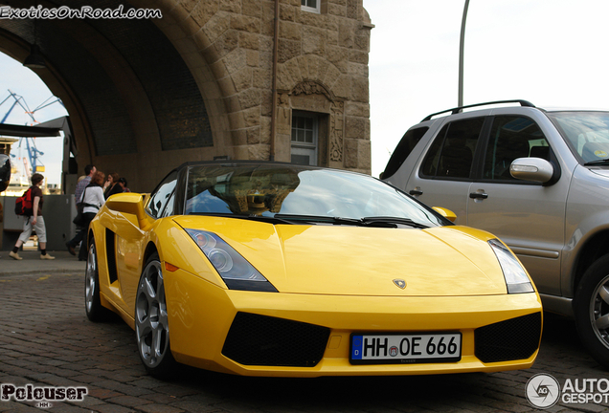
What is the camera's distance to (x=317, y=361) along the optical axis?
10.1ft

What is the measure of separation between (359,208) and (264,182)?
63cm

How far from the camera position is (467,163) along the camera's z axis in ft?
19.6

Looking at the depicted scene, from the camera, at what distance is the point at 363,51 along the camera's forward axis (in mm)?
17172

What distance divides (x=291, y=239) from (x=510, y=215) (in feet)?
7.93

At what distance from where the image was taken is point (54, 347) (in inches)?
179

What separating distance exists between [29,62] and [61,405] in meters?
15.8

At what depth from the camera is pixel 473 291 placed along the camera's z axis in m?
3.35

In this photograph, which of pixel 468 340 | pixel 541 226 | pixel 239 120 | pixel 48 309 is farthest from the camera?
pixel 239 120

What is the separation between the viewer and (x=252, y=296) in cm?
304

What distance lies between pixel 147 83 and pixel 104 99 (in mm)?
2845

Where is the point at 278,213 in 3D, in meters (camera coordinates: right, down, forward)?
(-0.16, 0.04, 3.99)

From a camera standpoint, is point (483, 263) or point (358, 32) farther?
point (358, 32)

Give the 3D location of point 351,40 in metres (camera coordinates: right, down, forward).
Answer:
(1.19, -4.18, 16.95)

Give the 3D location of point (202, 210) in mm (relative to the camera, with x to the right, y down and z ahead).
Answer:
(-600, 25, 3961)

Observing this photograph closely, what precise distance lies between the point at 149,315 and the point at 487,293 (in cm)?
181

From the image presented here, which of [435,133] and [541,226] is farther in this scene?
[435,133]

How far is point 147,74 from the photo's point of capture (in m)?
17.2

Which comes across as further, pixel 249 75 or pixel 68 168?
pixel 68 168

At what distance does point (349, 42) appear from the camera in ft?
55.5

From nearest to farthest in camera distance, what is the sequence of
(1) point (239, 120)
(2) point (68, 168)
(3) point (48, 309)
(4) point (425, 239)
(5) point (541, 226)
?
(4) point (425, 239) < (5) point (541, 226) < (3) point (48, 309) < (1) point (239, 120) < (2) point (68, 168)

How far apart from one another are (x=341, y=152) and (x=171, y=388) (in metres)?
13.7

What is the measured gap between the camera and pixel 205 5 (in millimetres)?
14641
